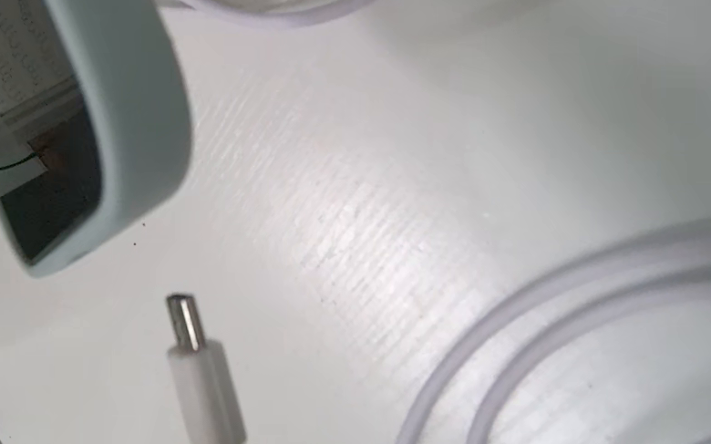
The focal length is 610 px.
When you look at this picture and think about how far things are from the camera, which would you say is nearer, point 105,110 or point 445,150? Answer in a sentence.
Point 105,110 is closer.

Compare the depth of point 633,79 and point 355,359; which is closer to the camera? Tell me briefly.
Looks like point 633,79.

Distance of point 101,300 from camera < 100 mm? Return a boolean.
False

